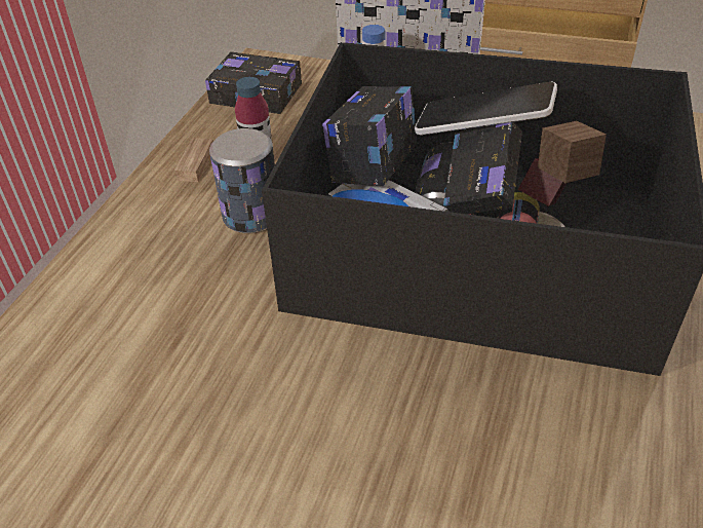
Query: Which lies at a shorter distance from the camera: the phone at 487,108 or pixel 495,9?
Result: The phone at 487,108 is closer.
Query: Which lies at a shorter distance from the camera: pixel 65,82 or the cube at 571,151?
Result: The cube at 571,151 is closer.
Query: Which lies at a shorter distance from the camera: the box at 483,168 or the block at 194,160?
Result: The box is closer.
Query: Which lies at a shorter distance from the camera: pixel 393,247 or pixel 195,181?
Result: Pixel 393,247 is closer.
Query: Which lies at a shorter distance from the camera: pixel 236,220 or pixel 48,171?
Result: Pixel 236,220 is closer.
Query: the depth at pixel 237,113?
Result: 969 millimeters or so.
